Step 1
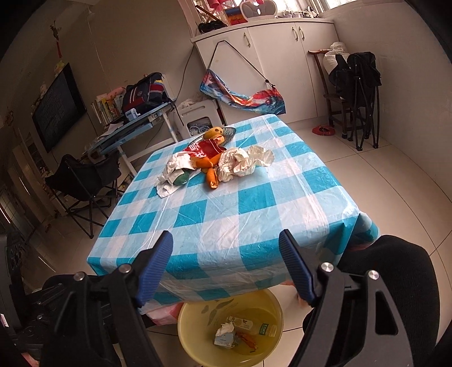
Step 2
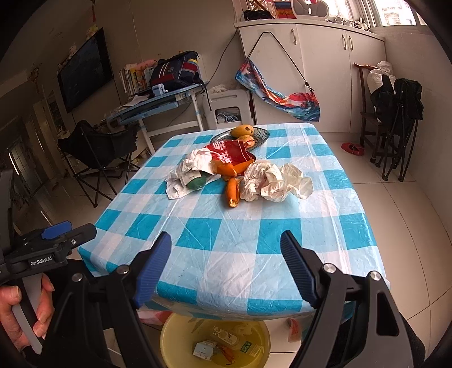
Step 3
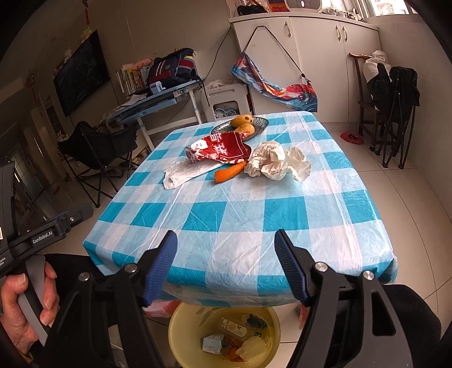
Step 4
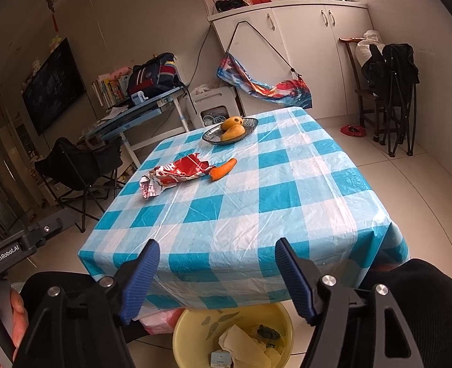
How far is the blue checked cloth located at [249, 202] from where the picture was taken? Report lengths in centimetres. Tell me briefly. Around 26.8 cm.
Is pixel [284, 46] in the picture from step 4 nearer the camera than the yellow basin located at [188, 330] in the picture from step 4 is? no
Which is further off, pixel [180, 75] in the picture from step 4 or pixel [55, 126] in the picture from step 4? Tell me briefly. Pixel [55, 126] in the picture from step 4, by depth.
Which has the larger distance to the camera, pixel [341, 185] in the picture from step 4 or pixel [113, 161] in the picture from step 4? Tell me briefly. Pixel [113, 161] in the picture from step 4.
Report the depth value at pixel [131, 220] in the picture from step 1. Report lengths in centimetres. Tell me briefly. It's about 32.8 cm away.
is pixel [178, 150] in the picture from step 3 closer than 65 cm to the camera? yes
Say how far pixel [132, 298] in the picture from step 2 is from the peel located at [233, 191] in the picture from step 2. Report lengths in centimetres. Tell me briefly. It comes to 22.1 cm.
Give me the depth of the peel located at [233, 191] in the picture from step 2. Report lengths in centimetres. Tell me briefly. It's roughly 26.6 cm from the lens.
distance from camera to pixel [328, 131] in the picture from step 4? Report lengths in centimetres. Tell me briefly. Somewhere near 125.8 cm.
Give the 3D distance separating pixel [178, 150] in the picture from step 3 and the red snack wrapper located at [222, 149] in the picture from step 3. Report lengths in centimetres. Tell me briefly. My estimate is 16.0 cm.
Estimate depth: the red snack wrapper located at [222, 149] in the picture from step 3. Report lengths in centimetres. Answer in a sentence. The red snack wrapper located at [222, 149] in the picture from step 3 sits about 35.1 cm away.
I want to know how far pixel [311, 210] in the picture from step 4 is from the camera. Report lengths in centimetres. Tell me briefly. Looks like 21.4 cm.
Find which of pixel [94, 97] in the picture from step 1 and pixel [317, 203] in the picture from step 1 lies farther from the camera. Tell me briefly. That would be pixel [94, 97] in the picture from step 1.
